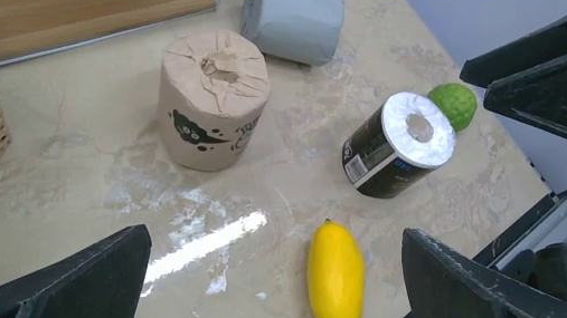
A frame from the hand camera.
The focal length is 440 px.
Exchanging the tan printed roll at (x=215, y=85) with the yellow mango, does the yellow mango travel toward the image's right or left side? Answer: Left
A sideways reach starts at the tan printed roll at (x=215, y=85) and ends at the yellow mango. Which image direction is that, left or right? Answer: Right
